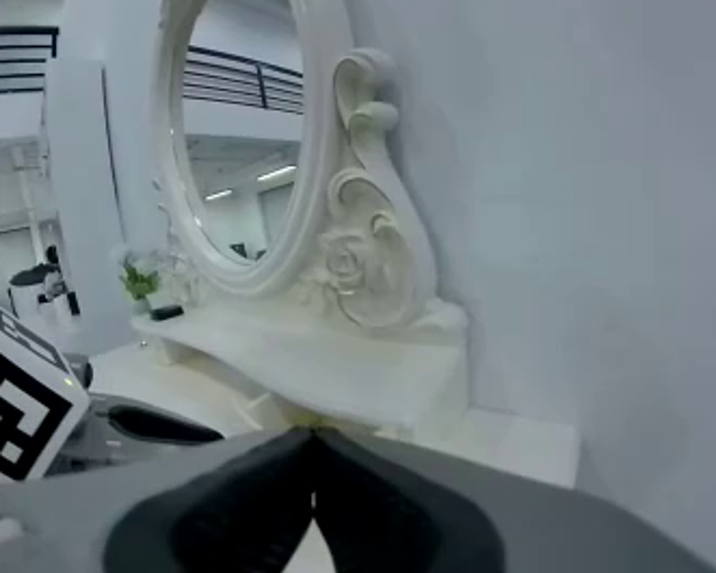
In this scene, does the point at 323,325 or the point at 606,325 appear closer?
the point at 606,325

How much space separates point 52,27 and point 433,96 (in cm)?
456.4

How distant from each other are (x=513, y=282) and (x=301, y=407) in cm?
25.6

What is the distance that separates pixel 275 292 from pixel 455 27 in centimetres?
43.0

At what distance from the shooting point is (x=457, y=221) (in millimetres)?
352

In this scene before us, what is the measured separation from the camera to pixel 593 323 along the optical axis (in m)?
0.29

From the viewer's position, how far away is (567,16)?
22.5 centimetres

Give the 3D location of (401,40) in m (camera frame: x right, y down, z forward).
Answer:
(0.058, -0.286, 0.325)

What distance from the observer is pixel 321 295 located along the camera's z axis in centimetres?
45.1

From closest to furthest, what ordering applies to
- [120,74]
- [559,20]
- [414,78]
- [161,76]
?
[559,20] → [414,78] → [161,76] → [120,74]

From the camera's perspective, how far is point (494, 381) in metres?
0.37

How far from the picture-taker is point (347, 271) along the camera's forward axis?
38.4 cm

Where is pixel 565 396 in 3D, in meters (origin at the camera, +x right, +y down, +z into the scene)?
(0.223, 0.119, 0.319)

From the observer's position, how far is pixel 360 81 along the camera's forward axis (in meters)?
0.32

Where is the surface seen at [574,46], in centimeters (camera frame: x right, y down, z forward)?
(20.7, -21.5, 23.3)

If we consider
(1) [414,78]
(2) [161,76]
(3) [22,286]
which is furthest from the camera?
(3) [22,286]

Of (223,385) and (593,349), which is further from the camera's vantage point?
(223,385)

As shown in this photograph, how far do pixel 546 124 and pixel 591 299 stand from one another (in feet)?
0.56

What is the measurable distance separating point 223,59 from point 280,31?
7.01 inches

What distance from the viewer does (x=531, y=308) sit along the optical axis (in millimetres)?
327

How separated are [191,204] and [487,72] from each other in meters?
0.62

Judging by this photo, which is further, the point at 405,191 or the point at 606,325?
the point at 405,191

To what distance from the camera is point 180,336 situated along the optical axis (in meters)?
0.52
